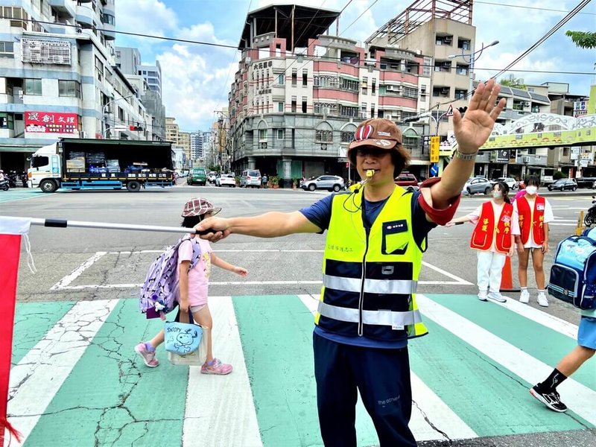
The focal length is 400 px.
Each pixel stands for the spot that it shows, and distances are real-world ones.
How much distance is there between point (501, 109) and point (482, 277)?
5.01 metres

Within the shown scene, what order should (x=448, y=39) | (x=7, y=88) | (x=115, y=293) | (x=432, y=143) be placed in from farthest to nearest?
(x=448, y=39) > (x=7, y=88) > (x=432, y=143) > (x=115, y=293)

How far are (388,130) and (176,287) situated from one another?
7.41ft

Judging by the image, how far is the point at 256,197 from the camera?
1017 inches

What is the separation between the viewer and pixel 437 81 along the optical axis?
57.6 metres

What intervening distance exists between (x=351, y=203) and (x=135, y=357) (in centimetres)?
293

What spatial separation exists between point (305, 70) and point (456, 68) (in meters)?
20.7

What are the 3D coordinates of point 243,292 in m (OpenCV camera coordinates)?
(-0.83, 1.06, 6.22)

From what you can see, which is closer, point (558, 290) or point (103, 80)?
point (558, 290)

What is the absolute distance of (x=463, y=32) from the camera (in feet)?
188

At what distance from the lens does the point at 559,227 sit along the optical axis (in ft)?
45.2

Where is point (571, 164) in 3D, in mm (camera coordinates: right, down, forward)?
(43612, -9460, 64562)

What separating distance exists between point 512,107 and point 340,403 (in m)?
71.0

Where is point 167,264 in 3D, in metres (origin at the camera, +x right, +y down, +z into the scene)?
(-1.09, 0.35, 3.38)

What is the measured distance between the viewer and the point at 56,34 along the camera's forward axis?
4053 cm

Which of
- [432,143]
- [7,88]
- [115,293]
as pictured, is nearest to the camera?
[115,293]

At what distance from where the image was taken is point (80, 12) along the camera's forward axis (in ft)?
177

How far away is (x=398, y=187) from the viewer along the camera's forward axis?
2.10 metres

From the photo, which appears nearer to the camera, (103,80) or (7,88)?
(7,88)

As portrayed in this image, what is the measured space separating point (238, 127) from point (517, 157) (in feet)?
142

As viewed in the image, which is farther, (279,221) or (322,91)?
(322,91)

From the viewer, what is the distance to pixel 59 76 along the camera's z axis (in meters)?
40.0

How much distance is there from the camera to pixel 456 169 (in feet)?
5.77
